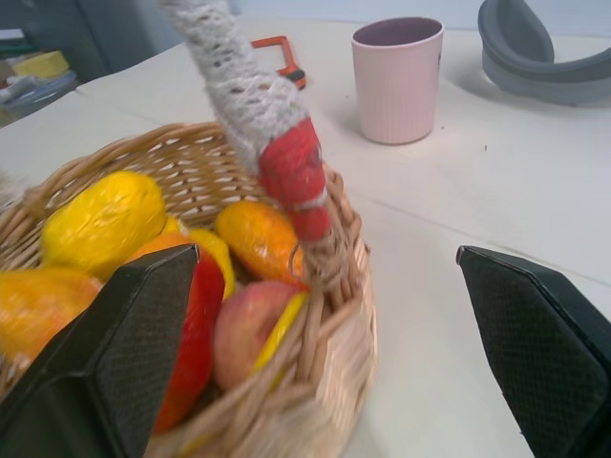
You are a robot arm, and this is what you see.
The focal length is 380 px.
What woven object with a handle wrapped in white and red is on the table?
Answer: A wicker basket
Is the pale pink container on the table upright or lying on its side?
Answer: Upright
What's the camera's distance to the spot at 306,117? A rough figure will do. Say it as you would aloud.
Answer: eighty-seven millimetres
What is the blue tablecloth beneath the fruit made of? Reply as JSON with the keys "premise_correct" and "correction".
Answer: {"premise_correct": false, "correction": "There is no blue tablecloth; the table surface is bare and whitish."}
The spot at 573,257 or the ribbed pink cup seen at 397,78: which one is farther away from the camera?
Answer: the ribbed pink cup seen at 397,78
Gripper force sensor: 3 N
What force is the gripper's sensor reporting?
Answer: 3 N
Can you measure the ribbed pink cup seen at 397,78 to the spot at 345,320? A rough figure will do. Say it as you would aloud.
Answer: two hundred fifty-seven millimetres
